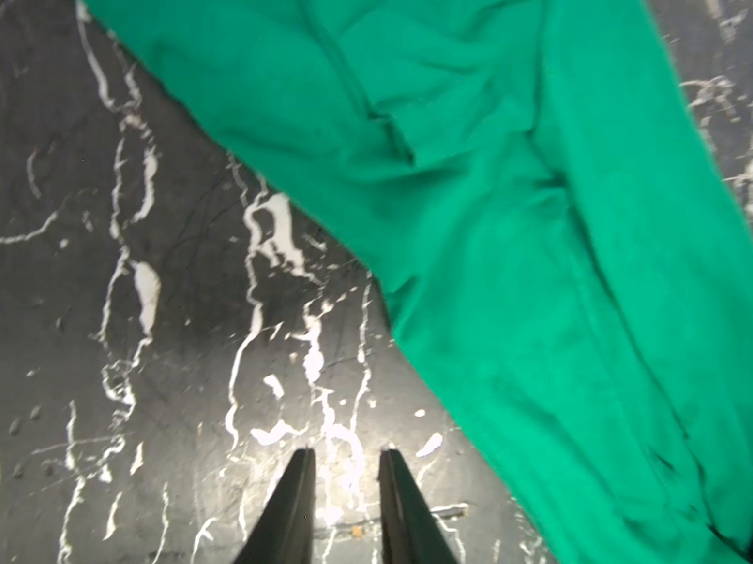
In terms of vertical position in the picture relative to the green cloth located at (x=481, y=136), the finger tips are further down.
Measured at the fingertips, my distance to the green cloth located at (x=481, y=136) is 5.7 inches.
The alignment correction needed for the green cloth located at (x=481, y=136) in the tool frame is 2.4 inches to the right and 3.0 inches up.
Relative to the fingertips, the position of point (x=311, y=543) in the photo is lower.
